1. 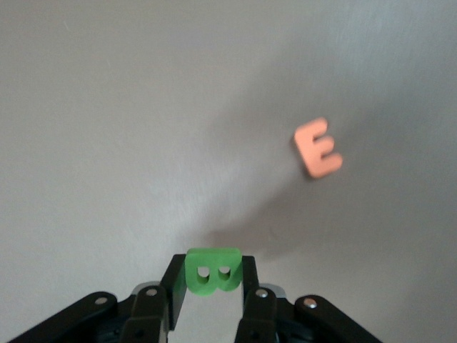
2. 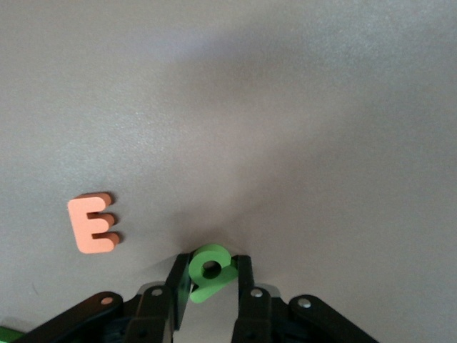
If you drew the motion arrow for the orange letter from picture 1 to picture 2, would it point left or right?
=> left
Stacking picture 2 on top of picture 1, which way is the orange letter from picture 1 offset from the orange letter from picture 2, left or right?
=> right
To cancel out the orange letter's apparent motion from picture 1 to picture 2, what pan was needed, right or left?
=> left
